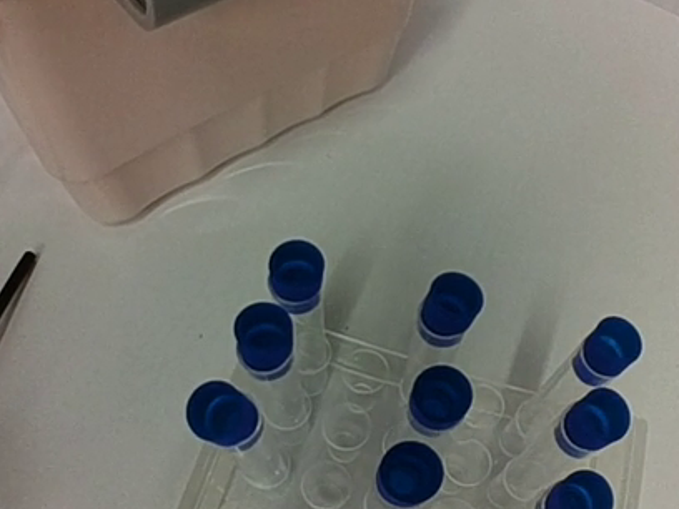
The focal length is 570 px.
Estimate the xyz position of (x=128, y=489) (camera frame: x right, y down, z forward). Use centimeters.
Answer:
(-7.4, 8.2, 18.0)

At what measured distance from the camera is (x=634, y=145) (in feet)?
0.921

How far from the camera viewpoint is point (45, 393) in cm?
19.7

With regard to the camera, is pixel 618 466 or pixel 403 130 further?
pixel 403 130

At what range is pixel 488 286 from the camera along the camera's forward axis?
22.9 centimetres

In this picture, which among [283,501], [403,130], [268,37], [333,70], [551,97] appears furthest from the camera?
[551,97]

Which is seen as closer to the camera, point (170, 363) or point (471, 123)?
point (170, 363)

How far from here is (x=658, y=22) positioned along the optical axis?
35.8 cm

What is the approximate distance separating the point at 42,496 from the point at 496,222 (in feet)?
0.712

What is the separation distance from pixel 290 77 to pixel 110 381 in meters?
0.141

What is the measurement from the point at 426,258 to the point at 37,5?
0.173 metres

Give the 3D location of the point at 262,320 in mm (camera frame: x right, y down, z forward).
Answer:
(-17, 14, 121)

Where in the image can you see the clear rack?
[238, 504]

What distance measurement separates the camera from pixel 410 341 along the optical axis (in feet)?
0.704

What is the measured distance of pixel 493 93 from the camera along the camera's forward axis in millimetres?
295

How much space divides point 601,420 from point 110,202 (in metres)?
0.193

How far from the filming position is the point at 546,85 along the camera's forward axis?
0.303 metres

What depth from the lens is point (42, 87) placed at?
0.153 metres
